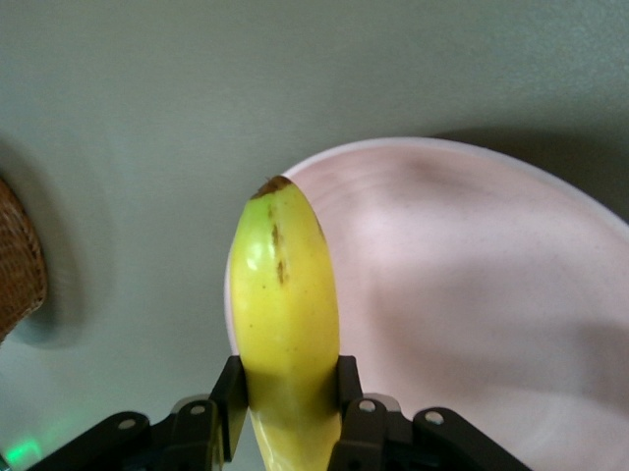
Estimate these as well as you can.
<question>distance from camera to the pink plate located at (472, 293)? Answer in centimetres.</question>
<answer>Looks like 16 centimetres.</answer>
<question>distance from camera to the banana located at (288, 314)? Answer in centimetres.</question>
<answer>Looks like 12 centimetres.</answer>
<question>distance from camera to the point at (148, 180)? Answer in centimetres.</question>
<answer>Looks like 26 centimetres.</answer>
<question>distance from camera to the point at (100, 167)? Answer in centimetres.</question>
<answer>Looks like 29 centimetres.</answer>
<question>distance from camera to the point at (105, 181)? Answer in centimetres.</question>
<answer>Looks like 29 centimetres.</answer>
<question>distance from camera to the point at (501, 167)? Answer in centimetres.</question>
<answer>Looks like 13 centimetres.</answer>
